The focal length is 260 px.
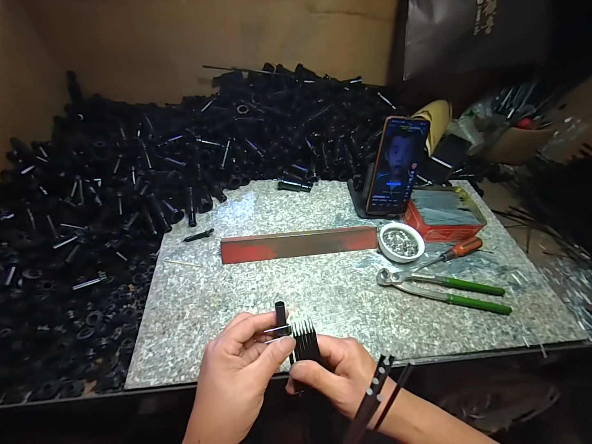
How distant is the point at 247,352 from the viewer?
280 millimetres

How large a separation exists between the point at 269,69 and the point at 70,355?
63.0 centimetres

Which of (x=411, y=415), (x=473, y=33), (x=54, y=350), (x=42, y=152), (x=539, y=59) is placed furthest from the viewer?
(x=539, y=59)

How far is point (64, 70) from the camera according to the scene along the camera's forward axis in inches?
22.39

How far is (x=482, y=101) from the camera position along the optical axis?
659mm

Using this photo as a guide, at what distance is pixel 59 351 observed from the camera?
315mm

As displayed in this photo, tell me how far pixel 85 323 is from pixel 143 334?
0.083 meters

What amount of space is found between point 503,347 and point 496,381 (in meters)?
0.551

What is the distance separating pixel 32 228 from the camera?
401 mm

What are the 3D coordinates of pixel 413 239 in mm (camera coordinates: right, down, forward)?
(206, 31, 458)

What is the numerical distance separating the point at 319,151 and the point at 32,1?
0.610 meters

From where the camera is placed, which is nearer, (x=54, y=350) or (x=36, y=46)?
(x=54, y=350)

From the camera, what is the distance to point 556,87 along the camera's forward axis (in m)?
0.684

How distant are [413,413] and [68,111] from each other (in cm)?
83.5

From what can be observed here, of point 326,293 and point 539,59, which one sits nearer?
point 326,293

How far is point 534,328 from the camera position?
0.395 meters

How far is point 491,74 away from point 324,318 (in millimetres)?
711

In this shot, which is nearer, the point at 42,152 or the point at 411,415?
the point at 411,415

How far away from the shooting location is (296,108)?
553 mm

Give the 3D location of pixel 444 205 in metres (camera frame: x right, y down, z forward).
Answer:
(0.289, -0.031, 0.506)

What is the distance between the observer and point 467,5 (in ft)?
1.592

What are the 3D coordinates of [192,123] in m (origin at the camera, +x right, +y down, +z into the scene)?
(-0.217, -0.207, 0.547)

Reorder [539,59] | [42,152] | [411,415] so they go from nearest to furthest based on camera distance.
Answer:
[411,415], [42,152], [539,59]
